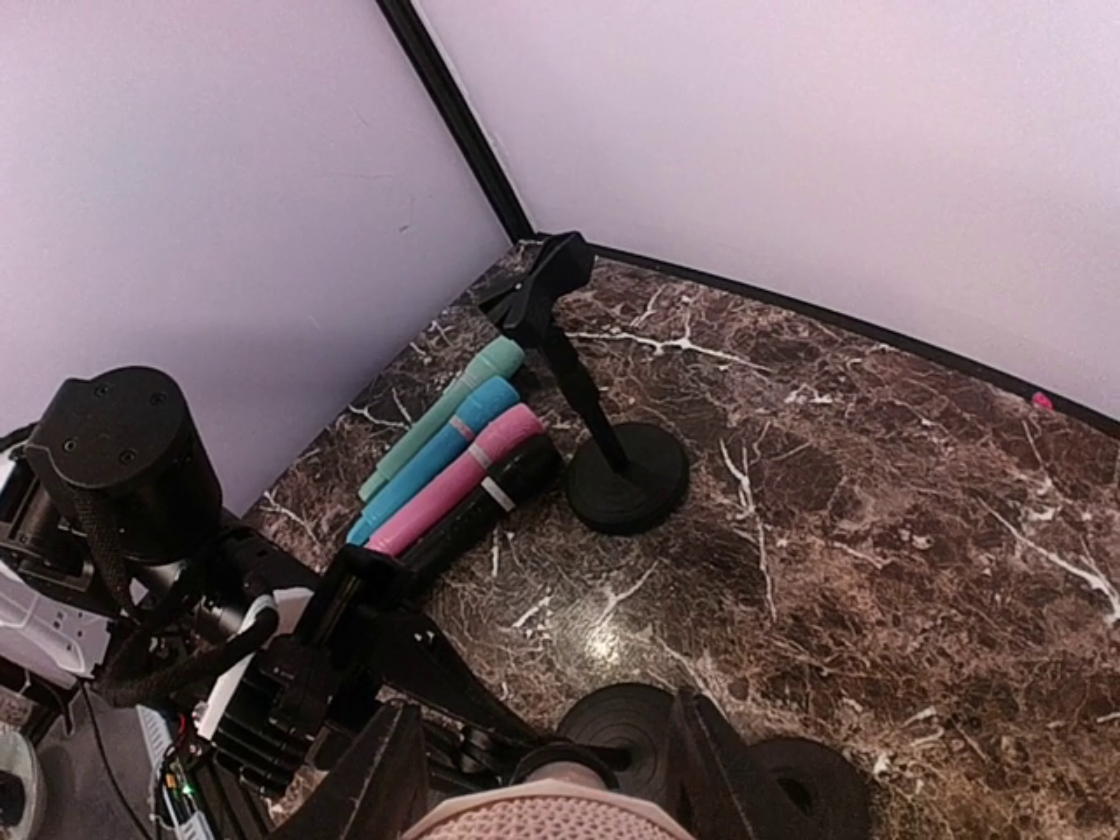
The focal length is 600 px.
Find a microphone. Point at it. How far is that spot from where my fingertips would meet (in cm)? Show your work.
Where the fingertips would meet: at (546, 725), depth ≈ 9.4 cm
Microphone: at (496, 394), depth ≈ 60.1 cm
Ahead = object depth − fingertip depth = 60.1 − 9.4 = 50.7 cm
Right of the fingertips ≈ -4.8 cm
Down from the fingertips ≈ -7.9 cm
Total distance = √(ahead² + right² + down²) = √(50.7² + (-4.8)² + (-7.9)²) = 51.5 cm
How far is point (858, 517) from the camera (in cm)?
41.3
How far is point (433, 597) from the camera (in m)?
0.525
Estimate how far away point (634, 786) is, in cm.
34.3
